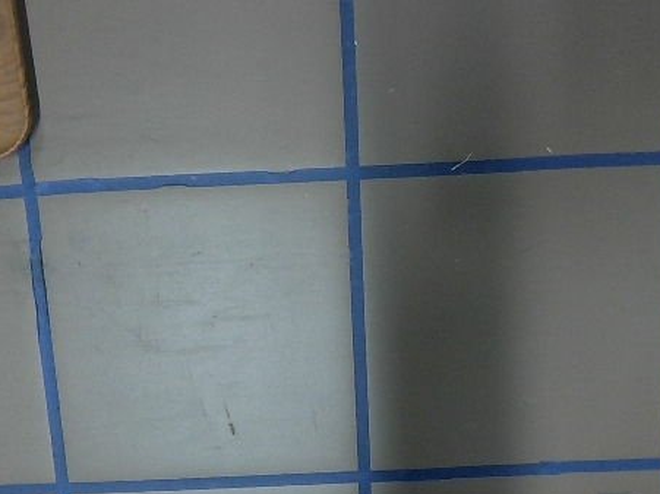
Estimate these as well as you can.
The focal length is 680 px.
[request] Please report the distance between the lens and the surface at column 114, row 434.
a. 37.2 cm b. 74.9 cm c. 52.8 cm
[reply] c. 52.8 cm
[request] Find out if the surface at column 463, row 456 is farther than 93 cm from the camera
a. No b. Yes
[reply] a. No
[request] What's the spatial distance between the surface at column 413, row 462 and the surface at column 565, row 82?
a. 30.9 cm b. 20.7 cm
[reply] a. 30.9 cm
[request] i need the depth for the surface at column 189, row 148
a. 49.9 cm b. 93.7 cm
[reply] a. 49.9 cm
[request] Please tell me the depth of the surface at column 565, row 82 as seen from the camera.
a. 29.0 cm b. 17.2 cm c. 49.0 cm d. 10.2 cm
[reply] c. 49.0 cm
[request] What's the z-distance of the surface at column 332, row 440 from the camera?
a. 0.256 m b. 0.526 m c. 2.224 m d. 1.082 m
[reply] b. 0.526 m
